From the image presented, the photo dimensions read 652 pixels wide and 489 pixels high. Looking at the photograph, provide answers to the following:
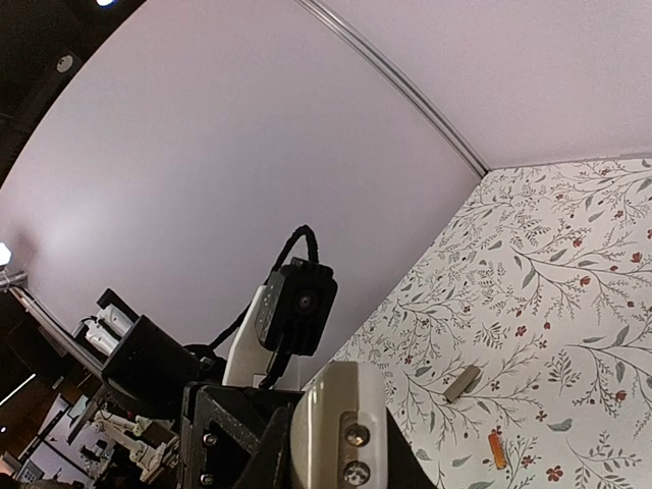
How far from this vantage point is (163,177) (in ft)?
2.32

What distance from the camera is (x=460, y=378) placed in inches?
16.19

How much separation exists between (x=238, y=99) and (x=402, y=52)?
382 mm

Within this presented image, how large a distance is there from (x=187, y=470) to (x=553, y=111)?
2.211ft

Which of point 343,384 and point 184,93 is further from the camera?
point 184,93

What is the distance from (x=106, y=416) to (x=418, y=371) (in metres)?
1.28

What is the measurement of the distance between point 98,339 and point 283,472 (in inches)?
16.49

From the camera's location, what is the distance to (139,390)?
0.673ft

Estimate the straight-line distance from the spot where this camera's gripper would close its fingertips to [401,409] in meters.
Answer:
0.43

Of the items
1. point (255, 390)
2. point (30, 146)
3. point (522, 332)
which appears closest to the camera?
point (255, 390)

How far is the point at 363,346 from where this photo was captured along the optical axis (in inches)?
27.21

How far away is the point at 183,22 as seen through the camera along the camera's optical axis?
669 mm

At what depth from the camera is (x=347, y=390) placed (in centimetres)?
7.0

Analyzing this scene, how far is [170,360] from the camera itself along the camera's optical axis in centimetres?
22.3

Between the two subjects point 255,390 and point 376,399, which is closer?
point 376,399

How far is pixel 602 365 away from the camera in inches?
10.12

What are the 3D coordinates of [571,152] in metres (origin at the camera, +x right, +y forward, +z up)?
(0.451, 0.519, 0.169)

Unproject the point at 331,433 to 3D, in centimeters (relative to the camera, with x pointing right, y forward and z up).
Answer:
(0.1, 6.3, -3.8)

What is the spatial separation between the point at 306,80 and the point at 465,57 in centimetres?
36.1

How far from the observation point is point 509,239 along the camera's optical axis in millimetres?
537

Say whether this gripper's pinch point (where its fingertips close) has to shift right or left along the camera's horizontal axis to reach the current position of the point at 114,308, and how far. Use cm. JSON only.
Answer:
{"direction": "left", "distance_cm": 29.2}

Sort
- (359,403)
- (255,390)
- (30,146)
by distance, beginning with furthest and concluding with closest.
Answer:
1. (30,146)
2. (255,390)
3. (359,403)

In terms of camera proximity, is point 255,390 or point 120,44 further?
point 120,44

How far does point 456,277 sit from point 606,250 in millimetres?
287

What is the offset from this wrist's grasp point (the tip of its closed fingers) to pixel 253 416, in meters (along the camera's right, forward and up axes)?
(-0.034, 0.047, -0.025)

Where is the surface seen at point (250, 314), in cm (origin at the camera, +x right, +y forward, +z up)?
(-4.6, 20.2, -4.2)

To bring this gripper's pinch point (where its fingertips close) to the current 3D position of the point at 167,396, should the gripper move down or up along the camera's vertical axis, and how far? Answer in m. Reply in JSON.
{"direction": "down", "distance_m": 0.056}
